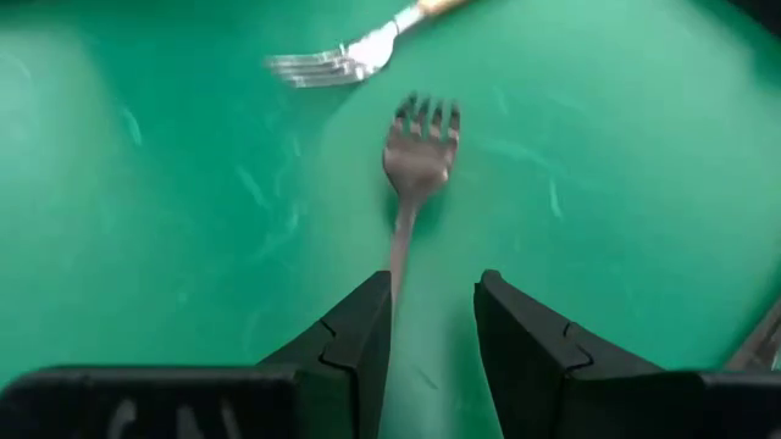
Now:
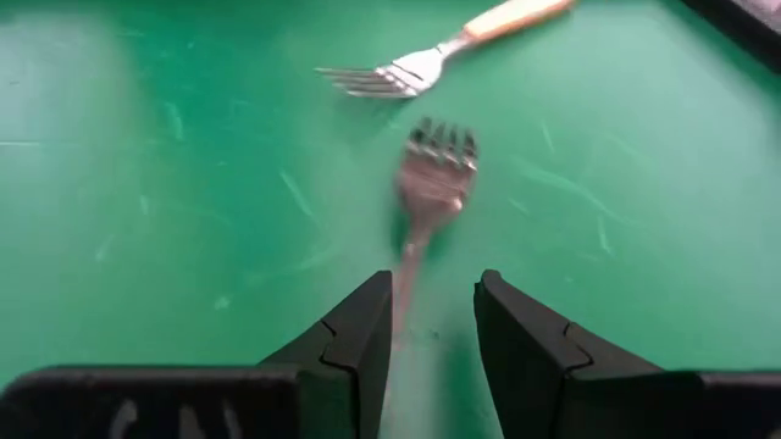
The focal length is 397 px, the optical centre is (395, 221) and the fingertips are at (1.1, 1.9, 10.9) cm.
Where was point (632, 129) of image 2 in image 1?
[591, 90]
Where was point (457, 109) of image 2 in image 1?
[410, 84]
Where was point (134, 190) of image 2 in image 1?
[98, 198]
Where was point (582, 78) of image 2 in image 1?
[540, 42]
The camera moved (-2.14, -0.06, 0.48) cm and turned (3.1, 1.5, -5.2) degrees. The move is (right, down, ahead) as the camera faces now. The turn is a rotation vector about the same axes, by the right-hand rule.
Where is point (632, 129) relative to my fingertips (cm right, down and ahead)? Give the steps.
Same point in image 1: (591, 90)
Lens distortion: small
Without the rotation = (591, 90) rotated by (-3.1, -1.5, 5.2) degrees = (585, 132)
Disparity in x = 585 - 632 = -47 px
Pixels from centre = 585 - 395 = 190 px
Depth = (focal length · move right - pixels from centre · move ahead) / disparity = (397 · (-2.14) - 190 · 0.48) / (-47) = (-849.58 - 91.2) / (-47) = -940.78 / (-47) = 20.0 cm
Right of the camera ≈ 12.1 cm
Down from the camera ≈ -4.7 cm
Offset = (right, down, depth) - fingertips = (12.1, -4.7, 20.0) - (1.1, 1.9, 10.9) = (11.0, -6.6, 9.1) cm
Would the fingertips close on that exact spot? no
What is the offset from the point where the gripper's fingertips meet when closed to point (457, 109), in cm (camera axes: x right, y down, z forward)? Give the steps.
Same point in image 1: (410, 84)
Lens distortion: small
Without the rotation = (410, 84) rotated by (-3.1, -1.5, 5.2) degrees = (411, 109)
Disparity in x = 411 - 457 = -46 px
Pixels from centre = 411 - 395 = 16 px
Depth = (focal length · move right - pixels from centre · move ahead) / disparity = (397 · (-2.14) - 16 · 0.48) / (-46) = (-849.58 - 7.68) / (-46) = -857.26 / (-46) = 18.6 cm
Right of the camera = (x - centre x) · depth / focal length = (457 - 395) · 18.6 / 397 = 2.9 cm
Down from the camera = (y - centre y) · depth / focal length = (109 - 221) · 18.6 / 397 = -5.2 cm
Offset = (right, down, depth) - fingertips = (2.9, -5.2, 18.6) - (1.1, 1.9, 10.9) = (1.8, -7.1, 7.7) cm
Would the fingertips close on that exact spot? no
